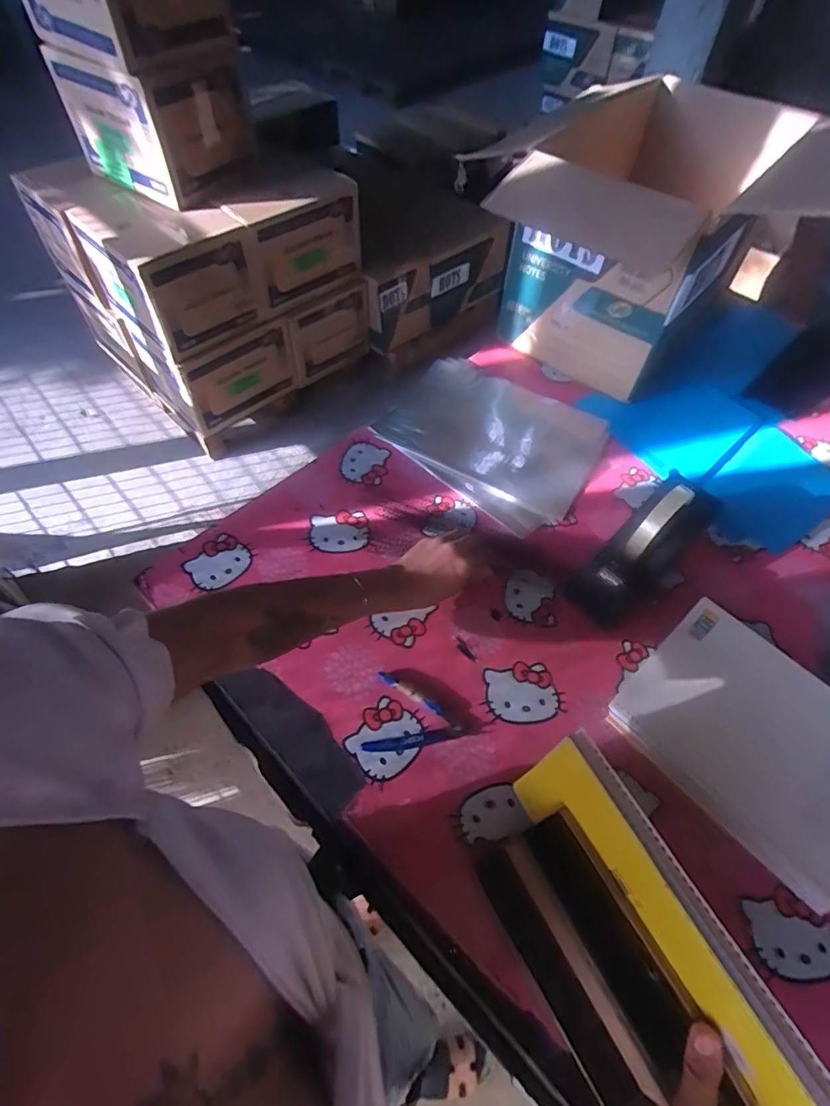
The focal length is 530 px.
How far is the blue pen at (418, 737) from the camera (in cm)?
56.8
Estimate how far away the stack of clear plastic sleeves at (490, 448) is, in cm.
83.0
